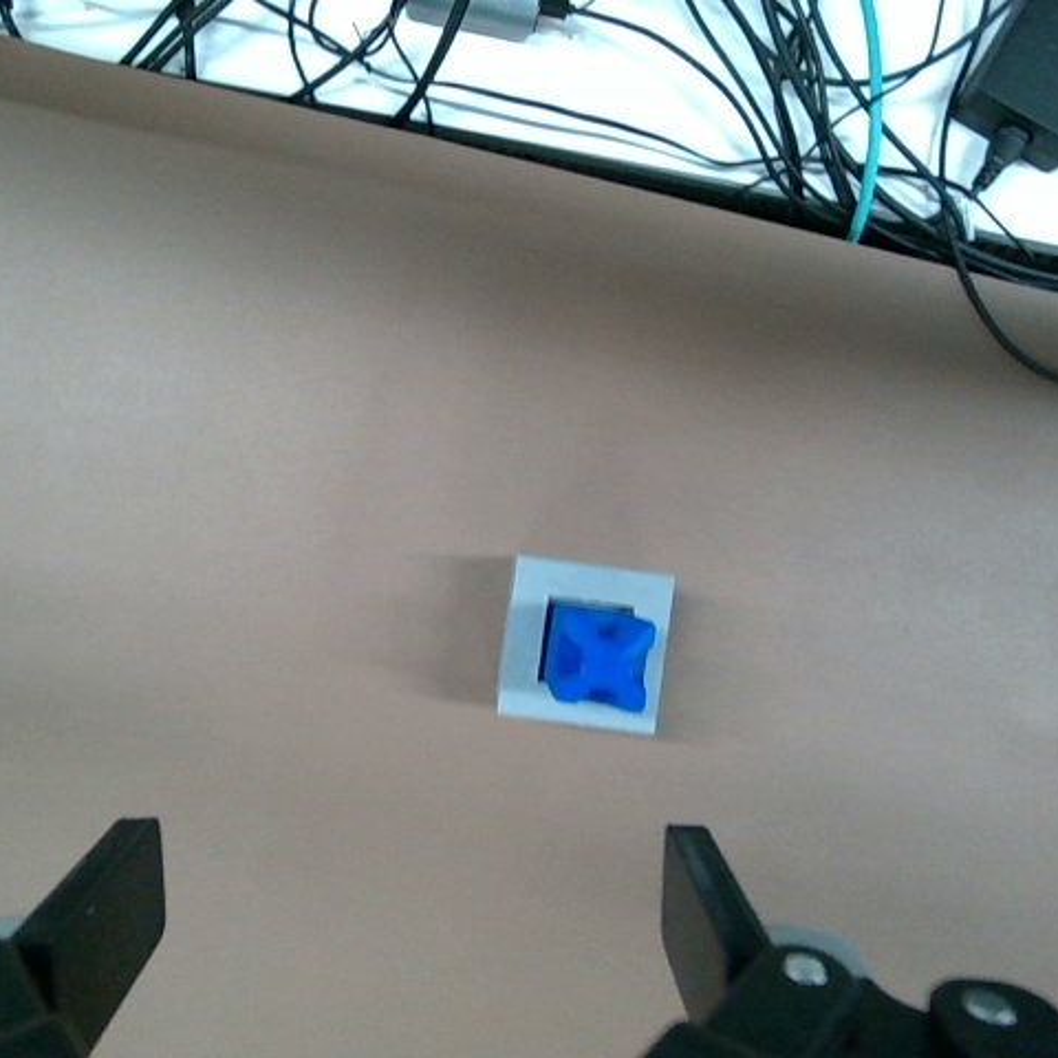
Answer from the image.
Query: Width across the blue block at (596, 649), please. No need to be exact. Don't use digits.
Result: five centimetres
Query: How far from the camera would you say the blue block at (596, 649) is? No need to be exact. Don't use digits.
Result: forty-six centimetres
